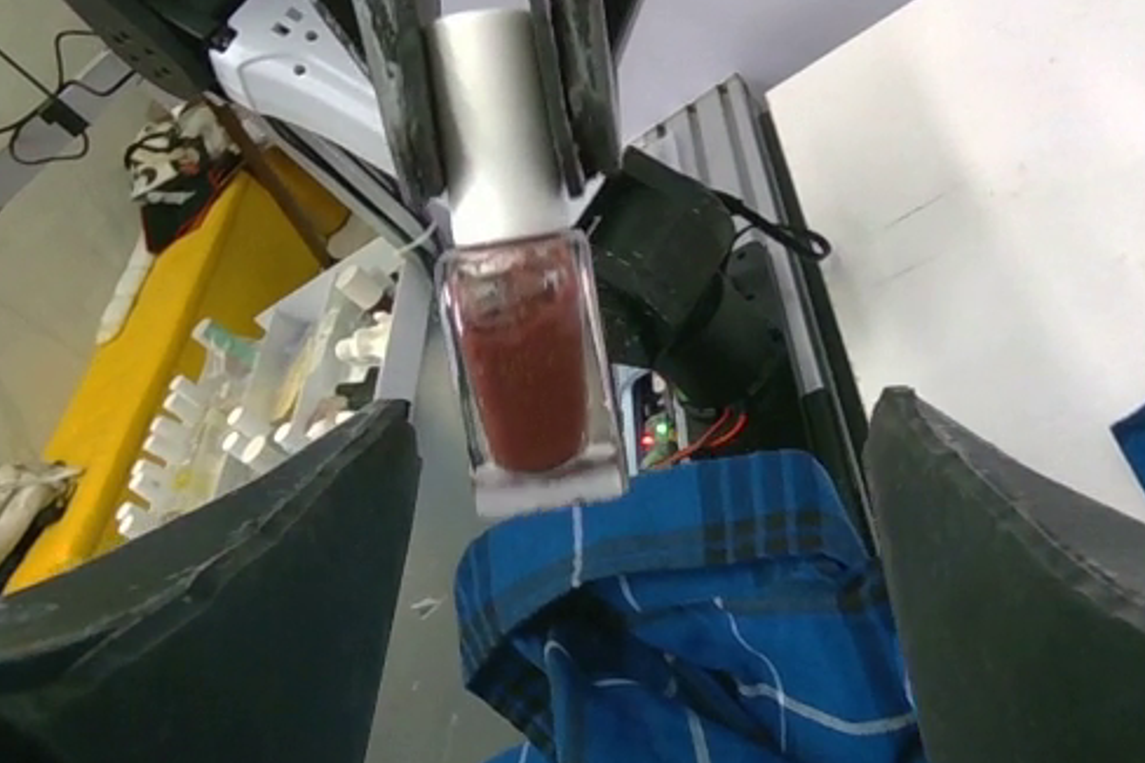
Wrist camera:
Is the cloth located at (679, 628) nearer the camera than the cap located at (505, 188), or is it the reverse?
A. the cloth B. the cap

B

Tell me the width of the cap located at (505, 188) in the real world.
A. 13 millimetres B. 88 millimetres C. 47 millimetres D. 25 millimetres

A

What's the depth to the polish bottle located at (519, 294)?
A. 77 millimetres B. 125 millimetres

B

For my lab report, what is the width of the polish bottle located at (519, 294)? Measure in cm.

1.9 centimetres

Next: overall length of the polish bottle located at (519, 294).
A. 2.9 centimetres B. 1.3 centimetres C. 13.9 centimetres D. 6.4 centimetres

D

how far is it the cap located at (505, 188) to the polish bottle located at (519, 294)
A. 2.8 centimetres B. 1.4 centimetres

B

